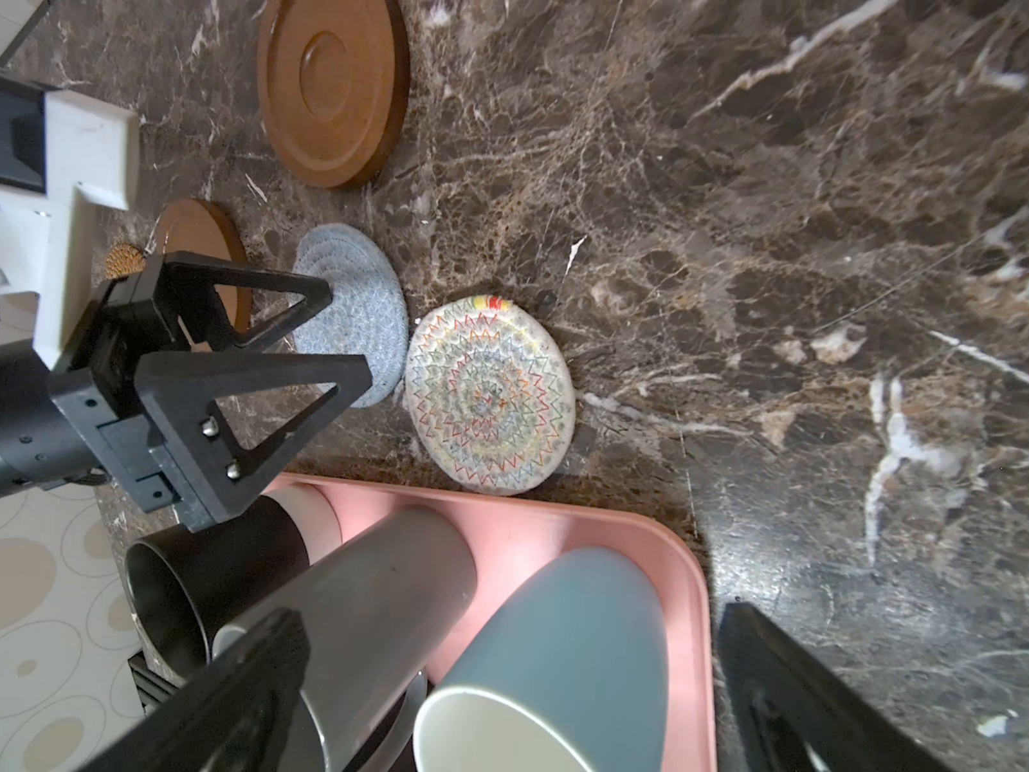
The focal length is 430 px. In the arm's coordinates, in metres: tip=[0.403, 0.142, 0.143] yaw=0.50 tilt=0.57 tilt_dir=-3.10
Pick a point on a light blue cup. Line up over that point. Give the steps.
Light blue cup: at (549, 698)
Where the gripper would land: (643, 440)
Error right in the picture ~ -0.003 m
Error up in the picture ~ -0.046 m
Picture right, in the arm's axes = (cos(yaw), sin(yaw)) = (cos(0.50), sin(0.50)) = (0.878, 0.479)
Picture up, in the arm's axes = (-sin(yaw), cos(yaw)) = (-0.479, 0.878)
Move = error right * picture right + error up * picture up = -0.003 * (0.878, 0.479) + (-0.046) * (-0.479, 0.878) = (0.019, -0.042) m
Goal = tip + move = (0.403, 0.142) + (0.019, -0.042) = (0.422, 0.100) m
Distance to move = sqrt(0.019**2 + (-0.042)**2) = 0.046 m
Already lined up (within 0.02 m)? 0.046 >= 0.02, so no
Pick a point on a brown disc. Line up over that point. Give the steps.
Brown disc: at (335, 49)
Where the gripper would land: (643, 440)
Error right in the picture ~ -0.174 m
Error up in the picture ~ 0.183 m
Picture right, in the arm's axes = (cos(yaw), sin(yaw)) = (cos(0.50), sin(0.50)) = (0.878, 0.479)
Picture up, in the arm's axes = (-sin(yaw), cos(yaw)) = (-0.479, 0.878)
Move = error right * picture right + error up * picture up = -0.174 * (0.878, 0.479) + 0.183 * (-0.479, 0.878) = (-0.240, 0.077) m
Goal = tip + move = (0.403, 0.142) + (-0.240, 0.077) = (0.163, 0.219) m
Distance to move = sqrt((-0.240)**2 + 0.077**2) = 0.252 m
Already lined up (within 0.02 m)? 0.252 >= 0.02, so no
